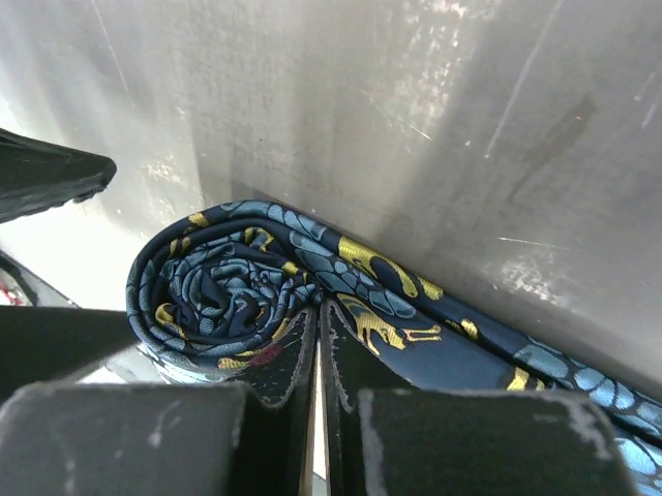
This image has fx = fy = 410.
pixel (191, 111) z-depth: 13 cm
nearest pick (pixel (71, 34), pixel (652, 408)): Pixel (652, 408)
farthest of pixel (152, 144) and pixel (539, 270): Pixel (152, 144)
